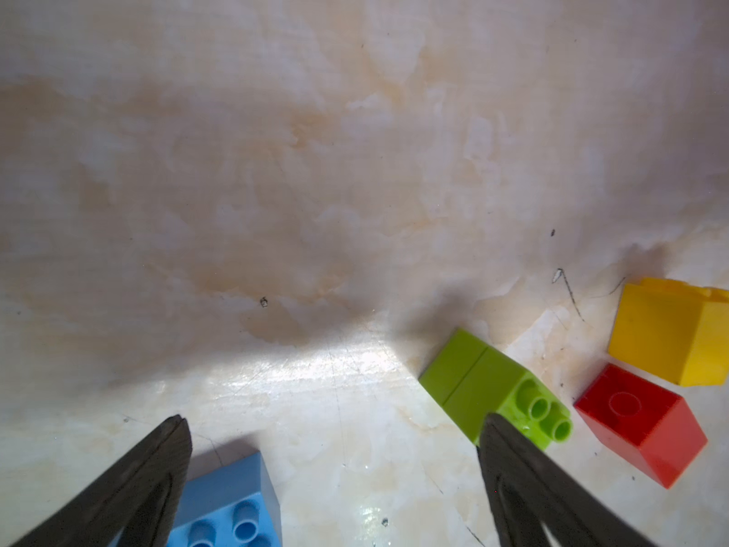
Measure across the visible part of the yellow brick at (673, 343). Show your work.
Actual size ~ 4.4 cm
Edge pixels: (664, 380), (689, 285)
Size in pixels = sqrt((689 - 664)**2 + (380 - 285)**2) = 98 px
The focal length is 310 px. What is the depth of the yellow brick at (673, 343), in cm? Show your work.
Distance from the camera = focal length * actual size / size in pixels = 310 * 4.4 / 98 = 13.9 cm
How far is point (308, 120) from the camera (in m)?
0.112
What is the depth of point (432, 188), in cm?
12.9
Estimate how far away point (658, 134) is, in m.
0.153
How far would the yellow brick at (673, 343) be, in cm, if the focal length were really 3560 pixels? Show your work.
Distance from the camera = focal length * actual size / size in pixels = 3560 * 4.4 / 98 = 159.8 cm
